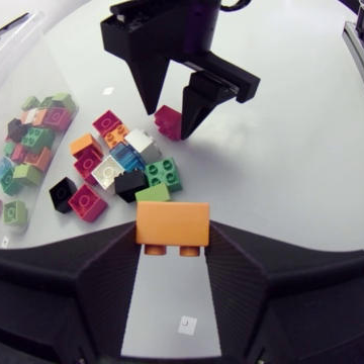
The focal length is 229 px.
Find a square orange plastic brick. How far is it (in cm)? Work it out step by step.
Location: (173, 222)
Endpoints: (172, 245), (173, 202)
Span in the image = √((173 - 172)² + (245 - 202)²) = 43 px
Physical span ≈ 1.9 cm
Distance from the camera = focal length × physical span / span in the image = 229 × 1.9 / 43 = 10.1 cm
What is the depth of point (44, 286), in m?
0.034
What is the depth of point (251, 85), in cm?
16.3
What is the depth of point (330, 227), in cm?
18.8
